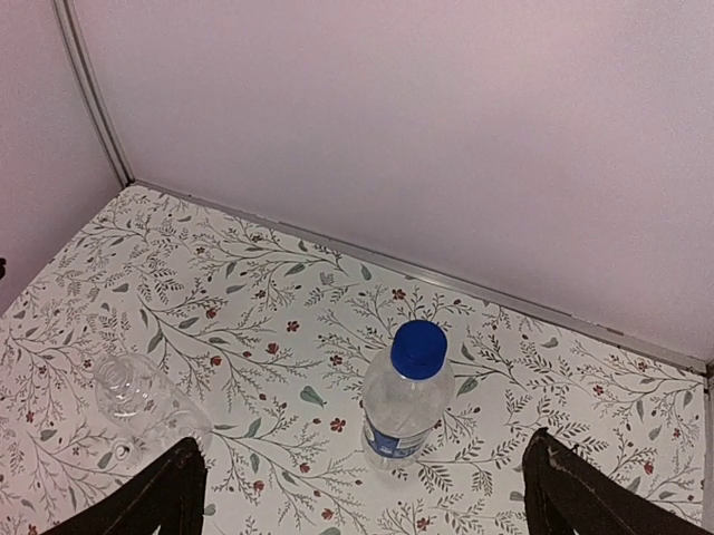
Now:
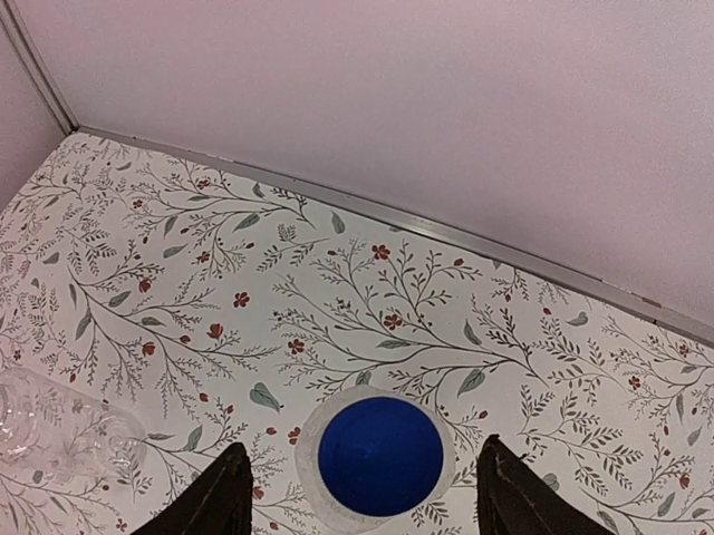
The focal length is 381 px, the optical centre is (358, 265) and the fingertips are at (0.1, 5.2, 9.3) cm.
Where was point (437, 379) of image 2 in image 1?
[442, 384]
